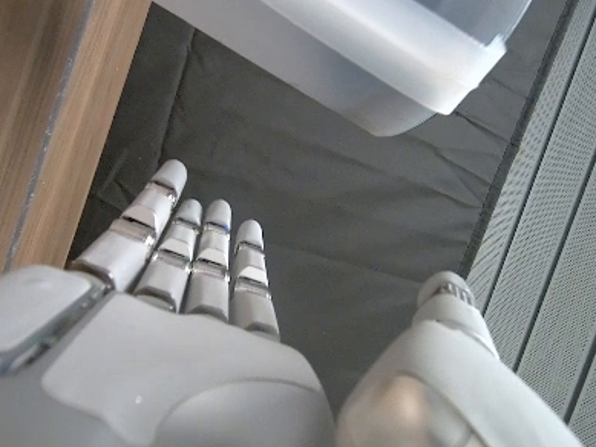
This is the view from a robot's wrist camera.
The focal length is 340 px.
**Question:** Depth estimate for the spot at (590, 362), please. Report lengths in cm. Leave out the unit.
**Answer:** 127.0

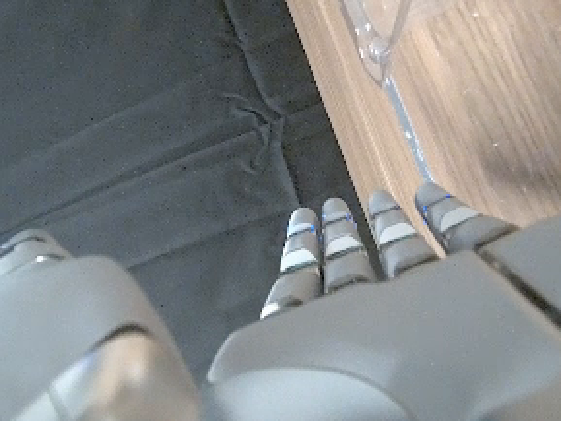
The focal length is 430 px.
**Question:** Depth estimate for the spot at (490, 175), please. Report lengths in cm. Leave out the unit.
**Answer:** 19.9

